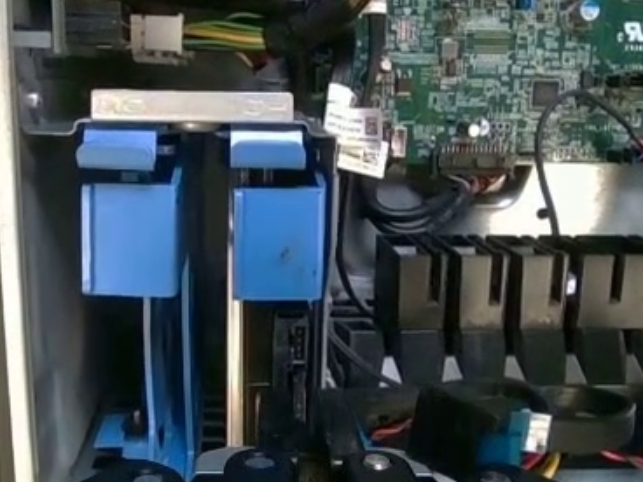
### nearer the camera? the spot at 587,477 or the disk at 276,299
The nearer one is the disk at 276,299.

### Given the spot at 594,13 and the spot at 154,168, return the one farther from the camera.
The spot at 594,13 is farther.

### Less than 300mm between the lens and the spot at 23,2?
yep

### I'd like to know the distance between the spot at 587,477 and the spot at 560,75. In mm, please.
My estimate is 159mm.

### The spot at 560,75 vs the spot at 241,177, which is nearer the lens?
I'd say the spot at 241,177.

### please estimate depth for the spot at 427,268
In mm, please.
About 233mm.

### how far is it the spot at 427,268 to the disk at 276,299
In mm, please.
approx 84mm

